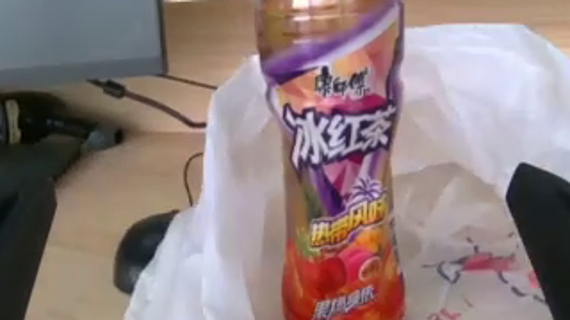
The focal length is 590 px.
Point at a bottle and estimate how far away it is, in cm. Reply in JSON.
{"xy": [330, 8], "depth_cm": 24.1}
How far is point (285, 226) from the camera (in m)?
0.318
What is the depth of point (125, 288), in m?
0.398
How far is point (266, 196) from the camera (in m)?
0.311
